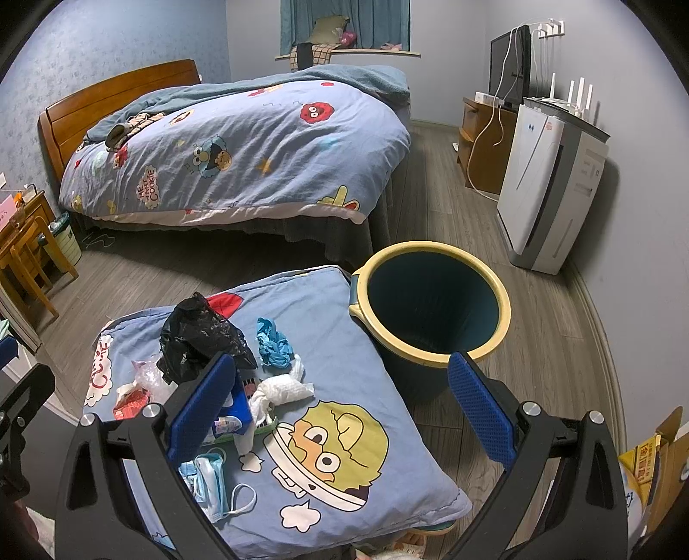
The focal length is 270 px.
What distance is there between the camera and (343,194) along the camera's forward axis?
445 mm

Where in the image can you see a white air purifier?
(547, 189)

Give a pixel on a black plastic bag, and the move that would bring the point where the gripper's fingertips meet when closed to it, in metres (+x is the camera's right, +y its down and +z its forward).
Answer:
[193, 335], offset (-0.165, 0.023, 0.128)

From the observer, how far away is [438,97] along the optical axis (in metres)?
2.21

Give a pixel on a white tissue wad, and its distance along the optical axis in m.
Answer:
[284,390], 0.297 m

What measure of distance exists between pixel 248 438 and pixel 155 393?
0.426 ft

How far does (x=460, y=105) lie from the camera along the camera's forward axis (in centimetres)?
218.2

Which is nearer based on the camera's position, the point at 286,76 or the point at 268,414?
the point at 268,414

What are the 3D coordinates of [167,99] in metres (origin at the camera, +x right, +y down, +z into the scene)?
(-0.909, -0.957, 0.906)

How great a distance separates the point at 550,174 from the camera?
0.57 m

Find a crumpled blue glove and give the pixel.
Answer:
(271, 340)

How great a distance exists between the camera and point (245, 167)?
58.1 cm

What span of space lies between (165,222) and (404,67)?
9.113ft

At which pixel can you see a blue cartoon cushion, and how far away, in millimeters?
(344, 340), 375 millimeters

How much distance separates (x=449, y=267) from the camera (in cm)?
48.9

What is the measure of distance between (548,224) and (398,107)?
61.9cm

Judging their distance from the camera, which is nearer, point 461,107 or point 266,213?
point 266,213

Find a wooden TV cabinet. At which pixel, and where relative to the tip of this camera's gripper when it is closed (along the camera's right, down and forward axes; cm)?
(482, 146), offset (73.3, -73.8, 96.7)

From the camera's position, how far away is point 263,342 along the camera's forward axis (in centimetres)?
33.4

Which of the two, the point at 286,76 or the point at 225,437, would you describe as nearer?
the point at 225,437

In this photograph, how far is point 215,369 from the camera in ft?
0.30

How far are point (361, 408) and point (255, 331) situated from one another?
200 millimetres

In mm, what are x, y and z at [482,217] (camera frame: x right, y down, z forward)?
(650, -298, 1074)
